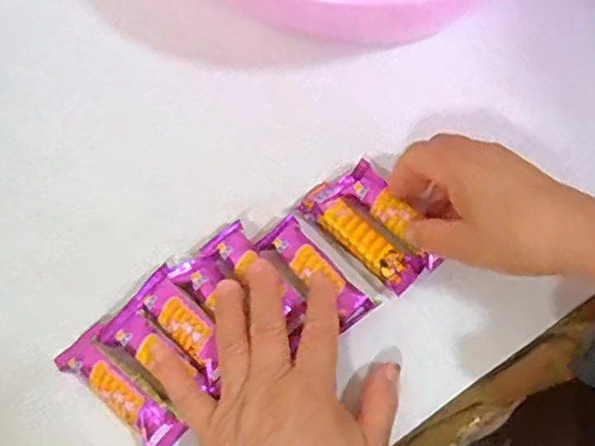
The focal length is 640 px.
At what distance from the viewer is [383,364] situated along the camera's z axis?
37.8 cm

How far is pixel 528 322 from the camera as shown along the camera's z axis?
0.391m

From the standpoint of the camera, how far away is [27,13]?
515 mm

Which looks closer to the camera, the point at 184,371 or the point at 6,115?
the point at 184,371

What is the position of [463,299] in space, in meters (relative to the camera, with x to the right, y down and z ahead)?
(0.106, 0.049, 0.402)

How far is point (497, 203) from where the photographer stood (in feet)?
1.121

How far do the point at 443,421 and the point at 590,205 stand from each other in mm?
153

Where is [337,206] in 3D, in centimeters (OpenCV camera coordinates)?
(2.6, -1.0, 42.0)

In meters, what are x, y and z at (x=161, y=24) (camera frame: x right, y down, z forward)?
(-0.104, -0.154, 0.511)

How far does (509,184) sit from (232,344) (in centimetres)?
17.9

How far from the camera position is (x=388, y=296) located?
40.6 cm

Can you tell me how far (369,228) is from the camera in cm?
41.2

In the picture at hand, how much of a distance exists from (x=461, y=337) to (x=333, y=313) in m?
0.085

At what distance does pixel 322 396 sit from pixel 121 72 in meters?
0.296

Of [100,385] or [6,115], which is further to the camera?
[6,115]

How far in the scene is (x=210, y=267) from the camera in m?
0.408

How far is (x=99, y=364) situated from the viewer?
37.7cm

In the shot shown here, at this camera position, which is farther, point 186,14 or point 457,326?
point 186,14

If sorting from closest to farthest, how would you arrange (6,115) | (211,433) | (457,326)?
(211,433) → (457,326) → (6,115)

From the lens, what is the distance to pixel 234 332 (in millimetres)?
370

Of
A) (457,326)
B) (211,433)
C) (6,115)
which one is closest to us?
(211,433)

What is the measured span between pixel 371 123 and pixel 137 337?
0.790 ft

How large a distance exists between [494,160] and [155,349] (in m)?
0.222
